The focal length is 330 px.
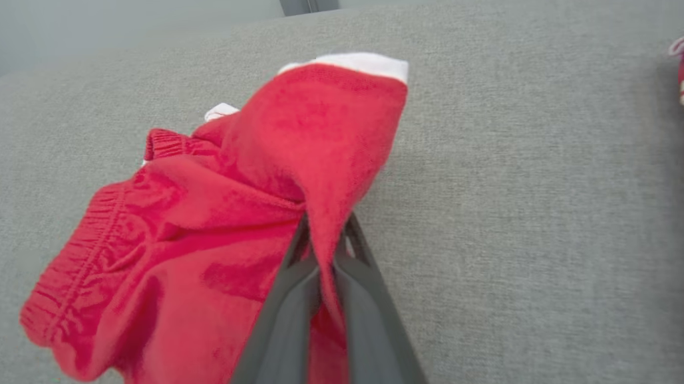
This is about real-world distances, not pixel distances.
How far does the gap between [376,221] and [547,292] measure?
82 millimetres

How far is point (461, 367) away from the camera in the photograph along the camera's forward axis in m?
0.142

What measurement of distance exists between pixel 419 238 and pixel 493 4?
0.200 meters

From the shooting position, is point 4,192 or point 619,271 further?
point 4,192

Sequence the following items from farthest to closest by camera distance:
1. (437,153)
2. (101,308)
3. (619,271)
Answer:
(437,153)
(619,271)
(101,308)

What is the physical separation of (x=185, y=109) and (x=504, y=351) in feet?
0.868

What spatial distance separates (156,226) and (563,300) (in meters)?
0.179

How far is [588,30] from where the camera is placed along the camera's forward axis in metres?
0.219

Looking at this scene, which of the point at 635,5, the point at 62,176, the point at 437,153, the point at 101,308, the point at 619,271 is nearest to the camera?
the point at 101,308

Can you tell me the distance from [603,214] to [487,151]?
0.195 feet

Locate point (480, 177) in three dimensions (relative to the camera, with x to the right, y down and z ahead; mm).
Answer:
(73, -8, 178)

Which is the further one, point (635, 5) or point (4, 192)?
point (4, 192)

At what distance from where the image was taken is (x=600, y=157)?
172 millimetres

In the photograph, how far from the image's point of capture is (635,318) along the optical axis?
0.138 m

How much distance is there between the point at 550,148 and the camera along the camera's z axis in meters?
0.179

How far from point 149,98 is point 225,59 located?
0.254ft

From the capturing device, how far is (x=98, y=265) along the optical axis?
0.128 metres

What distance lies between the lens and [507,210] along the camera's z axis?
0.168 m

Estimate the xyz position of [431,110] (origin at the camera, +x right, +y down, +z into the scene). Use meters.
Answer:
(0.055, -0.050, 0.207)

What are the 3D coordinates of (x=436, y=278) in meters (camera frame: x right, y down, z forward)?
(0.044, 0.041, 0.159)

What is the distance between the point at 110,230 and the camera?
0.134 meters

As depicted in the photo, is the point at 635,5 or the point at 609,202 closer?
the point at 609,202

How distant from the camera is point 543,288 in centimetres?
14.9
